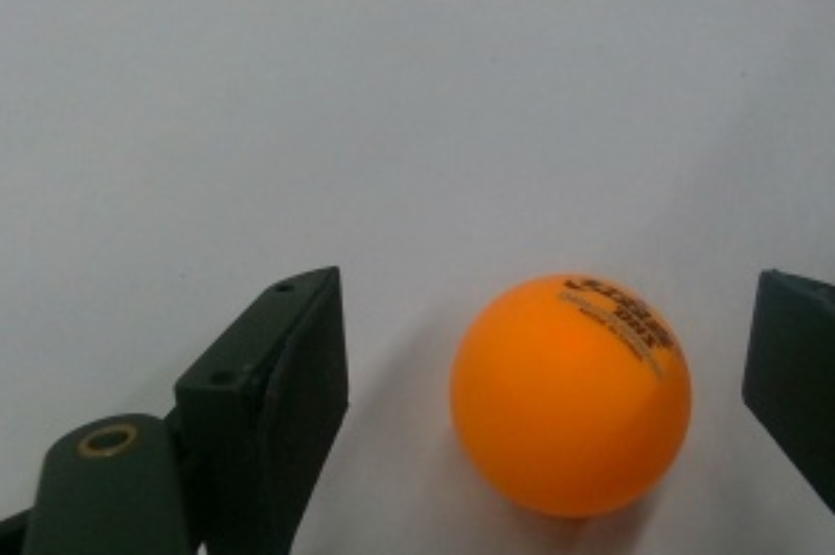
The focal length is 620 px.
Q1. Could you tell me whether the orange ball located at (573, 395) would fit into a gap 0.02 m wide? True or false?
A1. false

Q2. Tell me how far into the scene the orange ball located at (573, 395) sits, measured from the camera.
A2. around 8.7 cm

